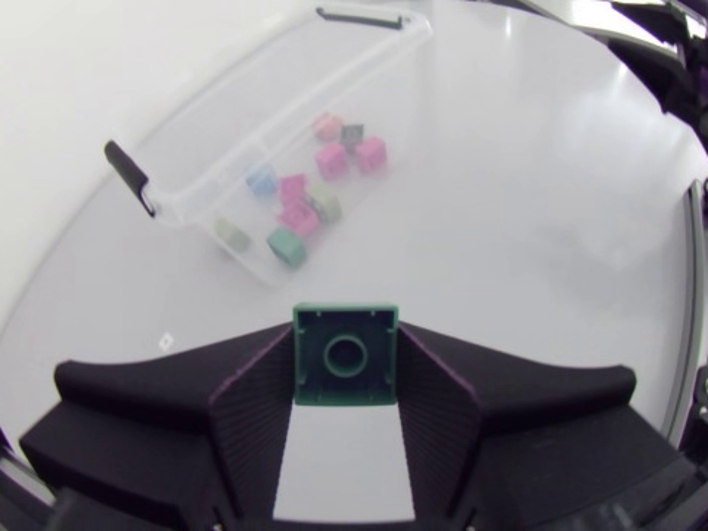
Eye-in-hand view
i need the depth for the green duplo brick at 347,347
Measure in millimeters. 97
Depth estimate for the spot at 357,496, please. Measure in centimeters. 22.9
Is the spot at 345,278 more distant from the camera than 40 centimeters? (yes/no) No
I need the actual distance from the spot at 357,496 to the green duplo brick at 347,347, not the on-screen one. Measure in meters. 0.213
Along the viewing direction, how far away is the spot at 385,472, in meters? 0.237
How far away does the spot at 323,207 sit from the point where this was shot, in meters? 0.312
